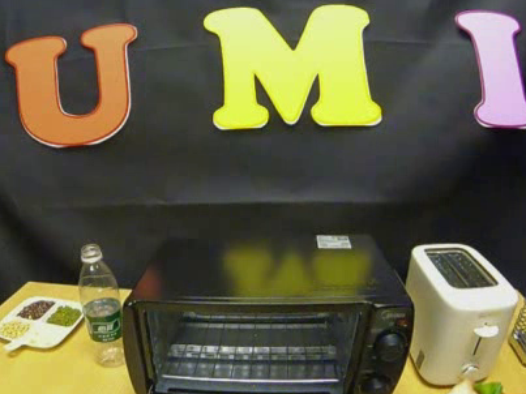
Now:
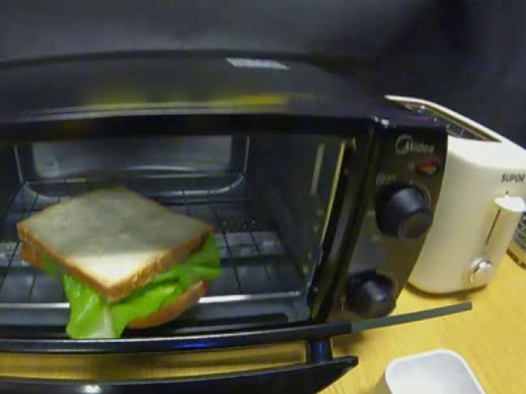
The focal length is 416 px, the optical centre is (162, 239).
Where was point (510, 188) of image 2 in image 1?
[489, 321]
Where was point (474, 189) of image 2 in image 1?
[460, 323]
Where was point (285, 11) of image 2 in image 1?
[371, 165]
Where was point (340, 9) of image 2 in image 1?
[414, 157]
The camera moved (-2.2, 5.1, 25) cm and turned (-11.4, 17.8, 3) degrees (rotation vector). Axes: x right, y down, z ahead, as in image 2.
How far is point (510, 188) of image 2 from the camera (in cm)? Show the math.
Same point in image 1: (489, 321)
Lens distortion: too large to triangulate
Depth ~ 24.6 cm
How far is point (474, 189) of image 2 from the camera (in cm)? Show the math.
Same point in image 1: (460, 323)
Lens distortion: too large to triangulate
Depth ~ 25.1 cm
